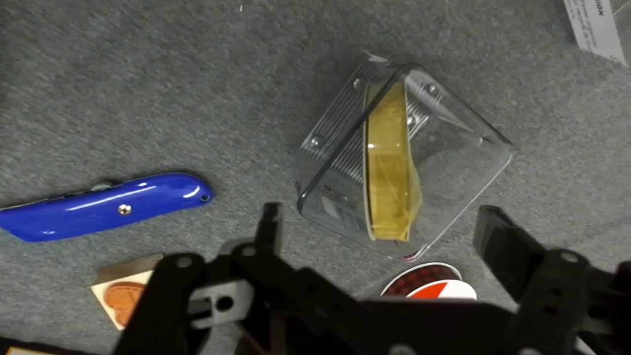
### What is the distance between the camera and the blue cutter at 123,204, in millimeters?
254 millimeters

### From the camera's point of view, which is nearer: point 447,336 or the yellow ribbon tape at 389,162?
point 447,336

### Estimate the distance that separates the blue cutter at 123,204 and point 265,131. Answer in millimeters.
111 millimeters

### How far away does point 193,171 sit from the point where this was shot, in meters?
0.269 meters

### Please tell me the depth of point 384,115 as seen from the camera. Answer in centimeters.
18.8 centimeters

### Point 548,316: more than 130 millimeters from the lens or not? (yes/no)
no

